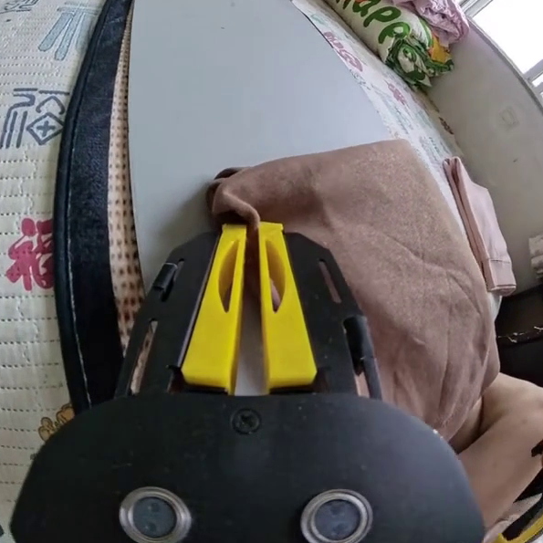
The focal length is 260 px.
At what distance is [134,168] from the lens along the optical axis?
174mm

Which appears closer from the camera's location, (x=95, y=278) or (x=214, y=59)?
(x=95, y=278)

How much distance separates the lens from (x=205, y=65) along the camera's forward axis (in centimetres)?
24.6

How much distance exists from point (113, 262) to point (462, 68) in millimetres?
2002

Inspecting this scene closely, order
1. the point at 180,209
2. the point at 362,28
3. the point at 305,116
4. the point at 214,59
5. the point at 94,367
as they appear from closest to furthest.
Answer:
the point at 94,367 < the point at 180,209 < the point at 214,59 < the point at 305,116 < the point at 362,28

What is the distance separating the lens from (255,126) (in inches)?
10.13

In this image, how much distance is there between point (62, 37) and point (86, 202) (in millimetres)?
255

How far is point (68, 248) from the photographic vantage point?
0.144 m

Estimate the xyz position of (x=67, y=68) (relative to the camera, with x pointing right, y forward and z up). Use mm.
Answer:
(-221, 159, 205)

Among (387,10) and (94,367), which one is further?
(387,10)

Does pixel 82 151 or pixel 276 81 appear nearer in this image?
pixel 82 151

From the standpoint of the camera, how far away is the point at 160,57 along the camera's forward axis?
0.698ft

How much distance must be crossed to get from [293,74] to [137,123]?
0.302m

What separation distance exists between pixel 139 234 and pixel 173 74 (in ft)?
0.659

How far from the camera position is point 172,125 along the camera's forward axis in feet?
0.662

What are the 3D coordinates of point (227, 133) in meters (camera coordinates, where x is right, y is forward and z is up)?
(-0.045, 0.234, 0.140)

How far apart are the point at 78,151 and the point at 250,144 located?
169 mm

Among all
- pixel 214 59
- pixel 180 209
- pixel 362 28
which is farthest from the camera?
pixel 362 28

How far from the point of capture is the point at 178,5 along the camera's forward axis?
25.6 centimetres

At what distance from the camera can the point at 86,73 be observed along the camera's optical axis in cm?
16.6

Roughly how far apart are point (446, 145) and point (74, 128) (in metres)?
1.470

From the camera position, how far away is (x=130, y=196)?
17.3cm

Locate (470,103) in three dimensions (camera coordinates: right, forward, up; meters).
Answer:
(1.282, 1.081, 0.960)
